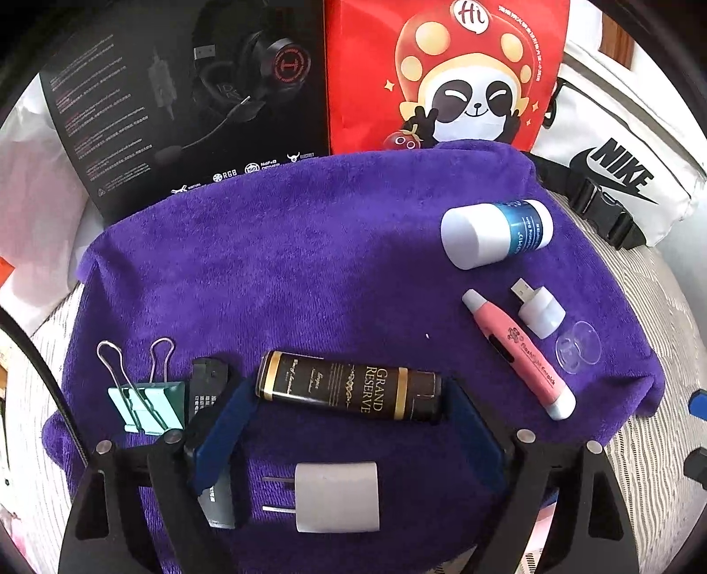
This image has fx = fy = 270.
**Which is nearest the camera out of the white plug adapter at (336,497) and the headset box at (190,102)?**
The white plug adapter.

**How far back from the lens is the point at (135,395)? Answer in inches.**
Depth: 3.6in.

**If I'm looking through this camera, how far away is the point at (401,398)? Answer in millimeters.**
Somewhere near 104mm.

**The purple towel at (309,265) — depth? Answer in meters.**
The purple towel at (309,265) sits about 0.151m away.

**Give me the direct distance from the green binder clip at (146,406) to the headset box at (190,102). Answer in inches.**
7.3in

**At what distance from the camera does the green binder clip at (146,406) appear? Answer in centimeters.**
Around 9.2cm.

